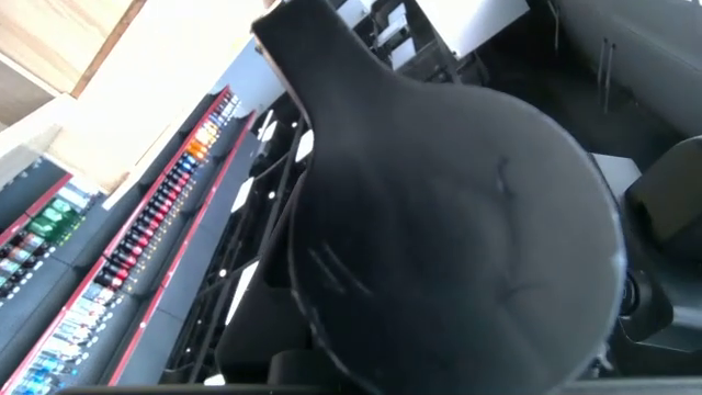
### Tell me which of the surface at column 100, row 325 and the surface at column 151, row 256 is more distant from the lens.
the surface at column 151, row 256

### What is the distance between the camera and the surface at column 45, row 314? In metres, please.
1.99 metres

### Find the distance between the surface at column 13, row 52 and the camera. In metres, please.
0.66 metres

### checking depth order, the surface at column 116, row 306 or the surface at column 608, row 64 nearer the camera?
the surface at column 116, row 306

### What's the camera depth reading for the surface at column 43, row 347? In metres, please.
1.90 metres

